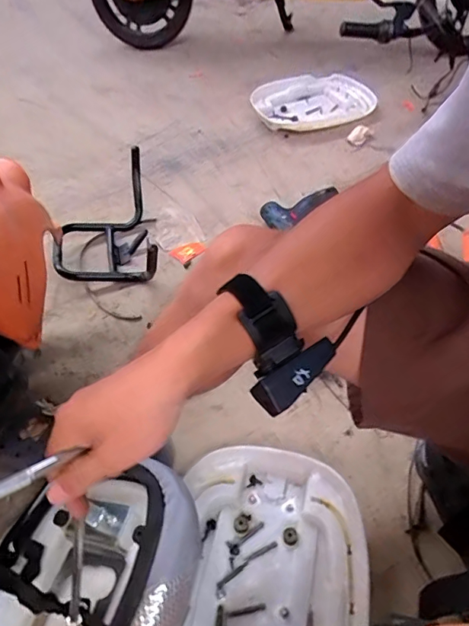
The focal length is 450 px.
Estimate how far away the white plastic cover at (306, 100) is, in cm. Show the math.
Endpoints: (256, 114), (375, 94)
True size ≈ 37.0 cm
Size in pixels = √((375 - 256)² + (114 - 94)²) = 121 px
Distance from the camera = focal length · true size / size in pixels = 450 · 37.0 / 121 = 137.6 cm
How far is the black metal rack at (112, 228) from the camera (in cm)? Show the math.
Endpoints: (134, 146), (133, 283)
True size ≈ 28.7 cm
Size in pixels = √((134 - 133)² + (283 - 146)²) = 137 px
Distance from the camera = focal length · true size / size in pixels = 450 · 28.7 / 137 = 94.3 cm
